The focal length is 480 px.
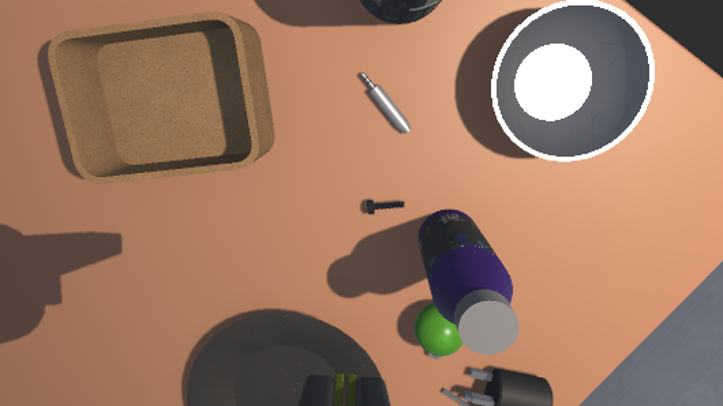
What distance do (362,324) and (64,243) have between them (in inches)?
10.05

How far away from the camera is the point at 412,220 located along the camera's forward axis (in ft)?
1.232

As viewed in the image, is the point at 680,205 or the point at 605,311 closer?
the point at 680,205

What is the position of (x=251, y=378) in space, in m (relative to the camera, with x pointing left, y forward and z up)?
(0.094, 0.412, -0.150)

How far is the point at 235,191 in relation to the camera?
0.374m

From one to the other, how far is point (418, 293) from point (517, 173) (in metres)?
0.123

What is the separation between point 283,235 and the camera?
382mm

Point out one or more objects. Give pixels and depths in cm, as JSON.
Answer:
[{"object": "ball", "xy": [435, 333], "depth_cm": 35.8}, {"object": "bin", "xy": [163, 97], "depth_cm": 35.4}, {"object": "plug", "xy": [388, 105], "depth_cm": 34.4}, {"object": "bowl", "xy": [573, 81], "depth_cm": 34.2}, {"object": "bolt", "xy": [385, 206], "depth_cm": 36.5}, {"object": "bottle", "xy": [468, 281], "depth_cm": 26.3}]

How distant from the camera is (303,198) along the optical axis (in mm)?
374

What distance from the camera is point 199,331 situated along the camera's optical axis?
40.6 centimetres

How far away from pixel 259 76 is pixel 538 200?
0.742 ft

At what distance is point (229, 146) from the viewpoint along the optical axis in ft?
1.186

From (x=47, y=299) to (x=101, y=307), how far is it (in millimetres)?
48

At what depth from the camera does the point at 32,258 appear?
1.292ft

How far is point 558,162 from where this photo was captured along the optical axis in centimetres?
36.1

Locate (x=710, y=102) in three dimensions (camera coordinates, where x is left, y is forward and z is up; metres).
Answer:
(-0.247, 0.347, 0.071)
